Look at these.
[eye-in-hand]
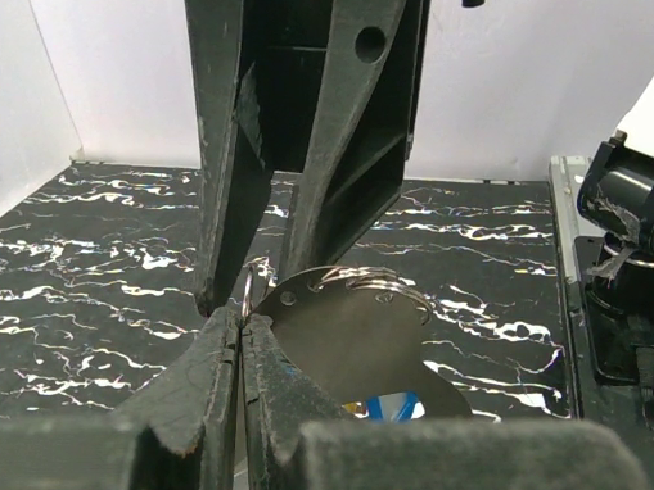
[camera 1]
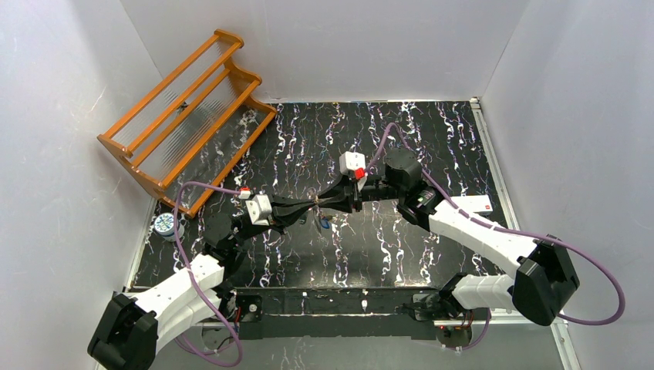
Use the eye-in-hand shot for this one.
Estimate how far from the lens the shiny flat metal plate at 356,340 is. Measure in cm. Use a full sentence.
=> The camera sees the shiny flat metal plate at 356,340 at a depth of 15.8 cm.
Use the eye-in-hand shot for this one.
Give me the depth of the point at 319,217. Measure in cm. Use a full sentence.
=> Relative to the camera, the point at 319,217 sits at a depth of 15.2 cm.
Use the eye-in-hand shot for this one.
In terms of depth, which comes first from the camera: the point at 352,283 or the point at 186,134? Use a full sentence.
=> When the point at 352,283 and the point at 186,134 are compared by distance to the camera, the closer is the point at 352,283.
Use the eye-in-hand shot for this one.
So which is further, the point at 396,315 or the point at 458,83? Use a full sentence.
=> From the camera's viewpoint, the farther of the point at 396,315 and the point at 458,83 is the point at 458,83.
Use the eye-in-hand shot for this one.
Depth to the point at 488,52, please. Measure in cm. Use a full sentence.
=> The camera depth at the point at 488,52 is 70.0 cm.
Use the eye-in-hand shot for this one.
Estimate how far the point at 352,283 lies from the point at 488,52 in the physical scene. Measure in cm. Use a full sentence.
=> distance from the point at 488,52 to the point at 352,283 is roughly 62.6 cm
